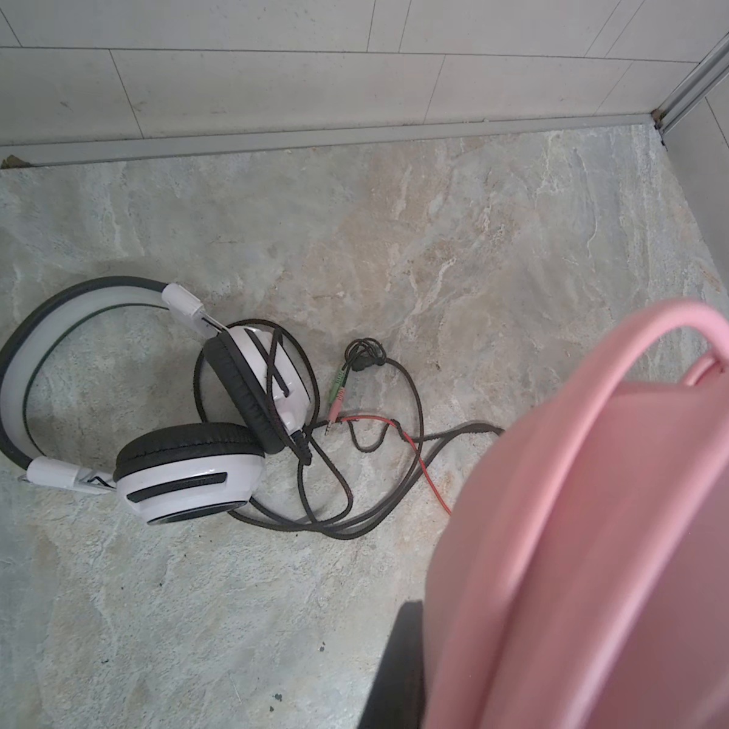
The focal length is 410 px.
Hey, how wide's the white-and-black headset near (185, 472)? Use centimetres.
15.7 centimetres
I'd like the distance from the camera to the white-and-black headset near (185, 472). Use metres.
0.271 metres
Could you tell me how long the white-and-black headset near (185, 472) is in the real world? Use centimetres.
22.5 centimetres
